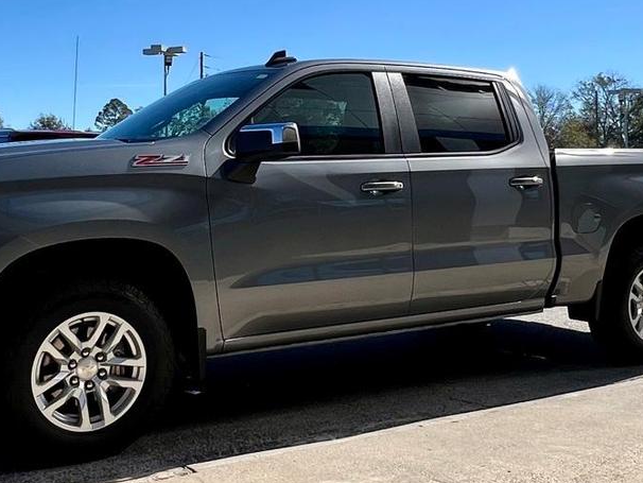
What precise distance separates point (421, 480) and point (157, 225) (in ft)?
5.46

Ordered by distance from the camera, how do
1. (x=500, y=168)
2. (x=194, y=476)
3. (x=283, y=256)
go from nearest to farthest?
1. (x=194, y=476)
2. (x=283, y=256)
3. (x=500, y=168)

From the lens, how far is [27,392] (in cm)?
381

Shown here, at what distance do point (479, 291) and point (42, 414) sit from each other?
2.65 meters

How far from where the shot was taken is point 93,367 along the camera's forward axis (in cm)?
399

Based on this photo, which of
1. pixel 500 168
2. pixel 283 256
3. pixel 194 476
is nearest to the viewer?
pixel 194 476

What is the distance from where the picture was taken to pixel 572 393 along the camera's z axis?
537 cm

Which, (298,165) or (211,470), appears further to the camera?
(298,165)

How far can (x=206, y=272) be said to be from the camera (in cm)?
428

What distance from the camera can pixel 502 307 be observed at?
546 centimetres

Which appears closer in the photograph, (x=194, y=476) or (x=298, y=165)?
(x=194, y=476)

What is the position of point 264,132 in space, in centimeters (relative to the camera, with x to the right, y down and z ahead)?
(-28, -53, 420)

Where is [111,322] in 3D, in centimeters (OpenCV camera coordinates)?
(-98, 38, 403)

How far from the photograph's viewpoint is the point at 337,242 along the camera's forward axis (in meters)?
4.66

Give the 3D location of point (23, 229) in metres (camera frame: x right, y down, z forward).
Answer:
(-1.33, -0.05, 3.80)

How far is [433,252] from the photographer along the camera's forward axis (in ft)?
16.5

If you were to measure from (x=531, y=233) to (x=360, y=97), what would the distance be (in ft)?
4.63

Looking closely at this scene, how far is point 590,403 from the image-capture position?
5.04 meters

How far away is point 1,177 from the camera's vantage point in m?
3.80

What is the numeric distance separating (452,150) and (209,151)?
64.5 inches

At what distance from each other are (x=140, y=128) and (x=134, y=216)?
1113 millimetres

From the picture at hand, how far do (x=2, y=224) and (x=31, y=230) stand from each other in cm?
13
